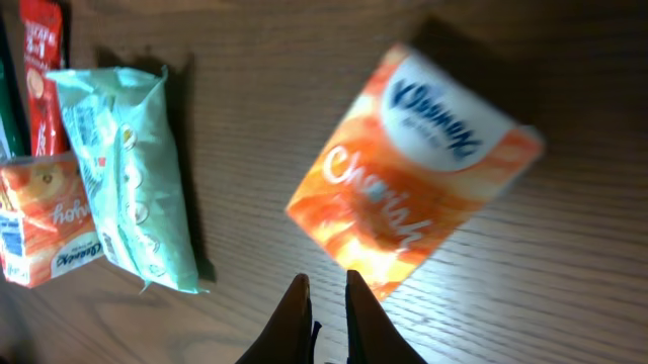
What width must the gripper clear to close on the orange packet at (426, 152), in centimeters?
Approx. 5.2 cm
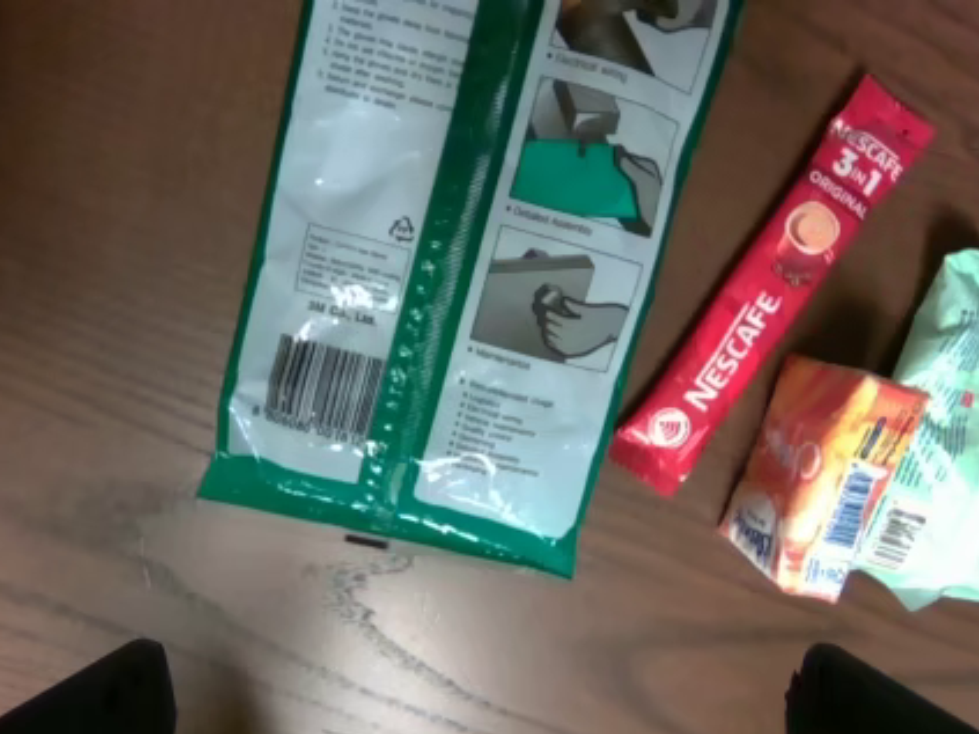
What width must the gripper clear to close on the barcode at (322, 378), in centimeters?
Approx. 3.6 cm
